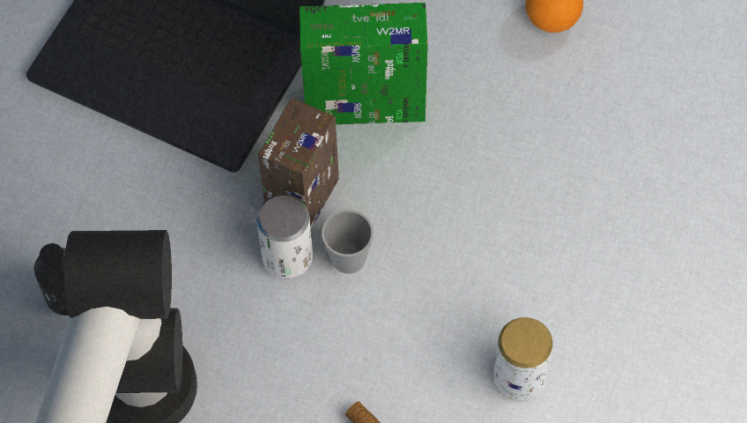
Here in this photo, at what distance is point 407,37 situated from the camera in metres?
2.417

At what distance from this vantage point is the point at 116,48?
2.636 meters

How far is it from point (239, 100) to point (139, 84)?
13.8cm

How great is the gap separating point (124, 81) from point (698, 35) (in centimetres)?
78.8

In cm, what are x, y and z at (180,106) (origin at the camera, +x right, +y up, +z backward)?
(-26.0, 14.2, -259.8)

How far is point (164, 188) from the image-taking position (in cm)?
255.8

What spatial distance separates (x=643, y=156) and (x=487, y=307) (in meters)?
0.304

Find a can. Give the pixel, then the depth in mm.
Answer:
[284,236], 2391 mm

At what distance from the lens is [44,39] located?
2659 mm

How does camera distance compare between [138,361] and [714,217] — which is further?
[714,217]

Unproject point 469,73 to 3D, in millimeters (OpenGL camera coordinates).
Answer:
(131, 188, -2630)

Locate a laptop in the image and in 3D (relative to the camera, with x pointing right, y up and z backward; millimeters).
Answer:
[178, 68], at (-265, 195, -2623)

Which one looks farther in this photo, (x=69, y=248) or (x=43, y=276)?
(x=43, y=276)

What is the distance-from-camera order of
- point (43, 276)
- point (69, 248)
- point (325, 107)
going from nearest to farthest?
point (69, 248)
point (43, 276)
point (325, 107)

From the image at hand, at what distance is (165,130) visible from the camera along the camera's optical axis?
2582 mm

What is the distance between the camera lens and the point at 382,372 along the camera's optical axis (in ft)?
8.012

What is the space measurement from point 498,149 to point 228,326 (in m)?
0.434

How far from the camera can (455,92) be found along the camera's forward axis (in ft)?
8.585

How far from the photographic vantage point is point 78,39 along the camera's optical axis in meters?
2.645
